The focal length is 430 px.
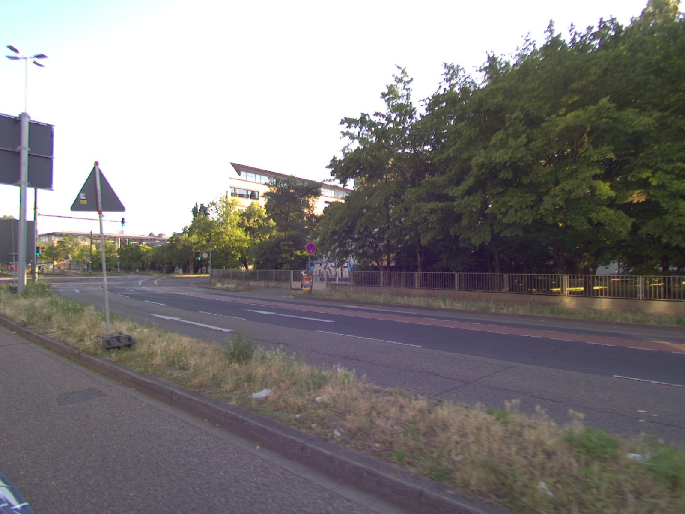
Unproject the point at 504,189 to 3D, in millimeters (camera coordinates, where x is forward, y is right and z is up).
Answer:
(15765, 5885, 2397)

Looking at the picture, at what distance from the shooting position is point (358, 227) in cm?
2396

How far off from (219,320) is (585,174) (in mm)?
12058

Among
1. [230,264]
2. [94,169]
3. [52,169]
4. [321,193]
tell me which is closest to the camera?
[94,169]

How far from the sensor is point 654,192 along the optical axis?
15.4m

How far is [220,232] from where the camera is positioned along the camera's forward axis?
45297mm

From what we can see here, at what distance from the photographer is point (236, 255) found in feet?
150

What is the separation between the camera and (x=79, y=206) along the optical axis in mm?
6533

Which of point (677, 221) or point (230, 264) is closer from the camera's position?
point (677, 221)

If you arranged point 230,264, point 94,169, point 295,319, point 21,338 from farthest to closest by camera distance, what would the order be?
point 230,264
point 295,319
point 21,338
point 94,169

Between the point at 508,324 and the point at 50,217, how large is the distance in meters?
38.7

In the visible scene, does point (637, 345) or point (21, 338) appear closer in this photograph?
point (21, 338)

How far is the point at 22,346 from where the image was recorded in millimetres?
7737

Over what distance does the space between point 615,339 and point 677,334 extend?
2.90m

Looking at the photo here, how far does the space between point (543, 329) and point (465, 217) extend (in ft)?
26.1

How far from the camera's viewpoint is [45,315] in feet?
35.5

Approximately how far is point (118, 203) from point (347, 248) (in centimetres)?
2091

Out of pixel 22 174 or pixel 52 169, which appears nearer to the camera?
pixel 22 174

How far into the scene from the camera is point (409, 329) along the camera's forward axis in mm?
11125

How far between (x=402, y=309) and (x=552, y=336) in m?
7.83

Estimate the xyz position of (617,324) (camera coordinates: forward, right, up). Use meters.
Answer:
(12.67, 7.92, -1.89)

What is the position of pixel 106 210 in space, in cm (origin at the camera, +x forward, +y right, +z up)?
(680, -386, 73)

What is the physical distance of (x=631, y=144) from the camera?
15.2 m
